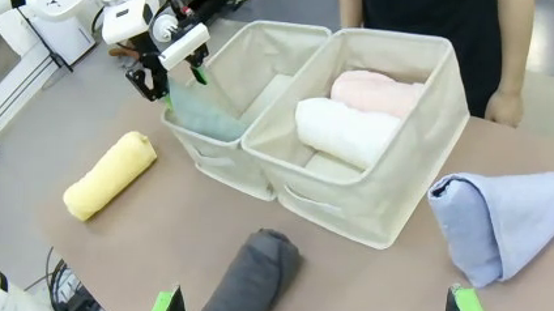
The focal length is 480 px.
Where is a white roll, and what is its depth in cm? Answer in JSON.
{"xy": [353, 135], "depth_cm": 66.3}
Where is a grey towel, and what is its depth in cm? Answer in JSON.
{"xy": [263, 268], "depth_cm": 61.7}
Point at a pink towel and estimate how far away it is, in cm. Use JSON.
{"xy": [371, 92], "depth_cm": 73.6}
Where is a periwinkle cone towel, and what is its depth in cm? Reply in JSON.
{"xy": [498, 220], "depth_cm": 47.0}
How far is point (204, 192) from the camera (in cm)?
84.9
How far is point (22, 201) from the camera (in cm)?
279.0
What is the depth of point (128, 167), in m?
0.923
